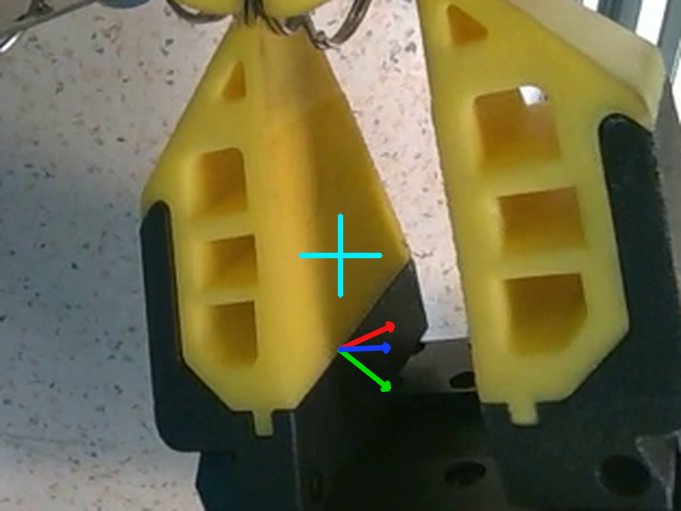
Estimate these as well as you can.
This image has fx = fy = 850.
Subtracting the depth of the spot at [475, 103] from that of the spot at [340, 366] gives 2.7 cm.
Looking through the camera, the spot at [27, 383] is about 32.4 cm away.
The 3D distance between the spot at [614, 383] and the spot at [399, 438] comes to 4.8 cm.
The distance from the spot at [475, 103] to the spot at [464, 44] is 0.7 cm.
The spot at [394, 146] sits 30.3 cm from the camera.
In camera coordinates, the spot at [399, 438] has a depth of 14.5 cm.
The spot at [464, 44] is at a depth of 11.0 cm.
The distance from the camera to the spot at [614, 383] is 10.5 cm.
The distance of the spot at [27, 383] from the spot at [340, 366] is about 22.5 cm.
